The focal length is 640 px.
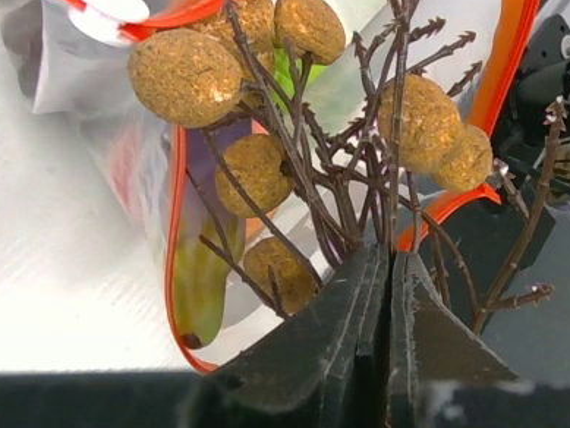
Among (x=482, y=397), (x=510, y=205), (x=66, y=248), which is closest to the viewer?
(x=482, y=397)

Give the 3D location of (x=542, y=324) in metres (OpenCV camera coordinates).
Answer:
(0.217, 0.094, 0.511)

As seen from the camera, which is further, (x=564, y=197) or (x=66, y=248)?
(x=564, y=197)

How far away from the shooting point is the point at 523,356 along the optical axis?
499 millimetres

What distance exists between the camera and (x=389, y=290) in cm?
11.5

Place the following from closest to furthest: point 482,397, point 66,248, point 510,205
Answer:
point 482,397 < point 66,248 < point 510,205

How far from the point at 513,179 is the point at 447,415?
1.644 feet

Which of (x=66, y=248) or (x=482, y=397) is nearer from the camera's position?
(x=482, y=397)

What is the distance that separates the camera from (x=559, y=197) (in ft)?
1.73

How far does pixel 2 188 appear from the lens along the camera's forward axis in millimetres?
346

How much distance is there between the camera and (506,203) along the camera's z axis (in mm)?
494

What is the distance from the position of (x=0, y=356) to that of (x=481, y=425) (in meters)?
0.35

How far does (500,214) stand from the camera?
19.46 inches

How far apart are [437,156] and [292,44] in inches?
2.00

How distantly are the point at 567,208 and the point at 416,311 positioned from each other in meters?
0.49

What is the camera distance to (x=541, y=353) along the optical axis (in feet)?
1.67

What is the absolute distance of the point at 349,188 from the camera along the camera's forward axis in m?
0.16

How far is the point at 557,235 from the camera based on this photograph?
528 mm

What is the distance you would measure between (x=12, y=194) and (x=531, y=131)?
0.37 m

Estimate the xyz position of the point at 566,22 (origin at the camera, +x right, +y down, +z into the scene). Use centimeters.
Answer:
(26.2, -18.0, 55.3)

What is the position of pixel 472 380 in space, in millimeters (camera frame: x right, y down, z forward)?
(22, 20, 73)
